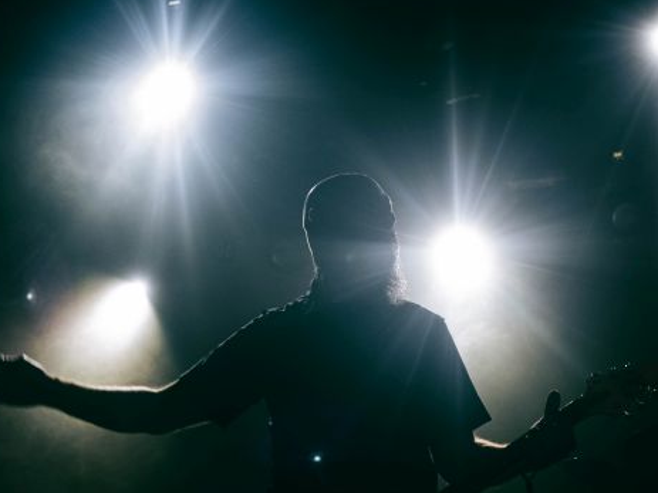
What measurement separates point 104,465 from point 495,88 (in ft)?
16.0

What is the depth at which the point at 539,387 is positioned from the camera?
18.3 ft

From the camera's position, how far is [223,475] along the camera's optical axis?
5.15 metres

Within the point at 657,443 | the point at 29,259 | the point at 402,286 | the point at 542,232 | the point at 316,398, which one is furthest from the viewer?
the point at 542,232

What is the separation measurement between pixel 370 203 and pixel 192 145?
10.7 ft

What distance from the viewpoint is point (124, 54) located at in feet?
14.1

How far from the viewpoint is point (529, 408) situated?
218 inches

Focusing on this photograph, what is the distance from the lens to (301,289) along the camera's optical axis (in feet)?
18.2

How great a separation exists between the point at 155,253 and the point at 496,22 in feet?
12.0

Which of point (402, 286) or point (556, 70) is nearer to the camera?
point (402, 286)

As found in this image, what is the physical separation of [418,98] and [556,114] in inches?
48.7

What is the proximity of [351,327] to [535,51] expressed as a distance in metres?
3.48

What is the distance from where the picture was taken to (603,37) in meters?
4.39

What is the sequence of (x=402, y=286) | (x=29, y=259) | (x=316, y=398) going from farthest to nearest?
(x=29, y=259)
(x=402, y=286)
(x=316, y=398)

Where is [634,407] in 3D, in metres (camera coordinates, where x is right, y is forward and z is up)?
(1.23, 2.15, -0.65)

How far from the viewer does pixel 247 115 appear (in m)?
4.90

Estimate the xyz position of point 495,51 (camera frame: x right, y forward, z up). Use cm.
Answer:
(132, 449, 154)

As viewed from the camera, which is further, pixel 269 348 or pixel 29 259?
pixel 29 259

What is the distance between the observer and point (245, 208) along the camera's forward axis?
17.8 feet

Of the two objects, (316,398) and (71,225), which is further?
(71,225)

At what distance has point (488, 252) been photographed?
19.2 ft

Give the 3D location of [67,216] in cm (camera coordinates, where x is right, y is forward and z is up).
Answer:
(-238, 493, 26)

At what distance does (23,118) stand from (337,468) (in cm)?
399
